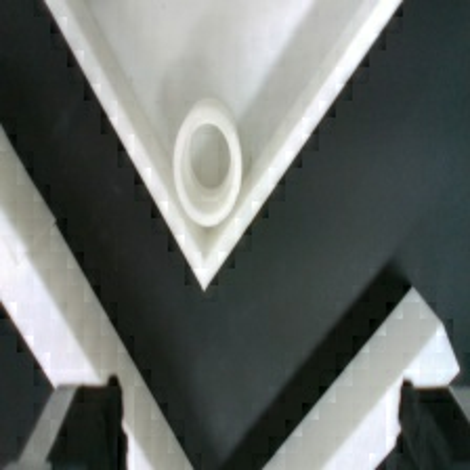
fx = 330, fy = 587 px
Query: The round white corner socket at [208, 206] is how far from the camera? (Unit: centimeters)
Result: Depth: 16 centimeters.
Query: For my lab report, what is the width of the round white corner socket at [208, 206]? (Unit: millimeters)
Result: Somewhere near 29 millimeters.
